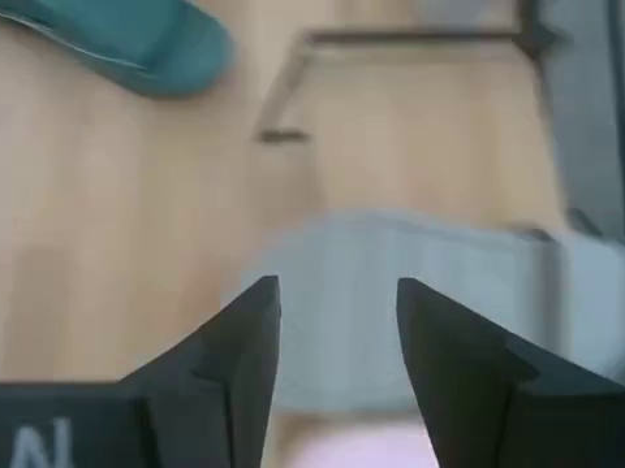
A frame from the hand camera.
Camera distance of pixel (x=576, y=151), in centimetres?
~154.4 cm

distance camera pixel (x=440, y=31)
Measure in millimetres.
~495 mm

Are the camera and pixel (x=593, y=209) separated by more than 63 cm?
yes

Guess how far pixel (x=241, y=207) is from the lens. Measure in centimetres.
~41.0 cm

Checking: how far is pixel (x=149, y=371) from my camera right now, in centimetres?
~6.1 cm

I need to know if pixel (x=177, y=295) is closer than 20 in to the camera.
yes

